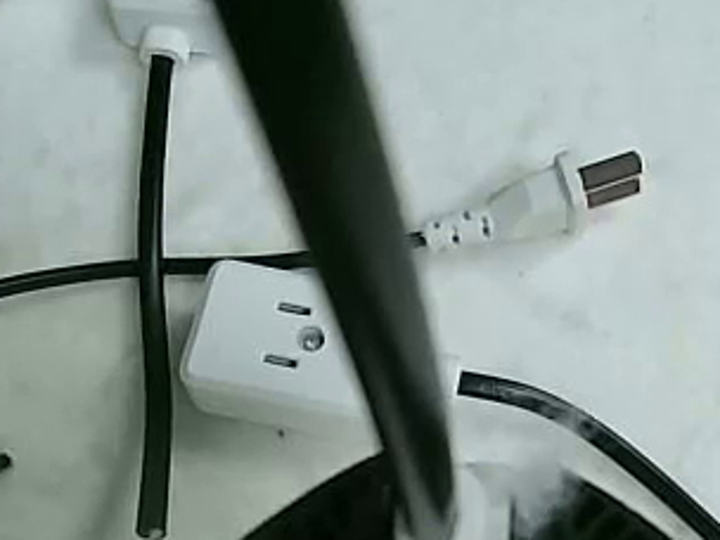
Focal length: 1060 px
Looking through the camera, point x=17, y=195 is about 26 cm away.
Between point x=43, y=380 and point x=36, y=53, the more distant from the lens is point x=36, y=53.
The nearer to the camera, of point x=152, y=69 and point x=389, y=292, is point x=389, y=292.
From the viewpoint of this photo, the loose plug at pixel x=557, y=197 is 24 cm away.
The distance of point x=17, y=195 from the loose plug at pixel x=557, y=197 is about 12 cm.
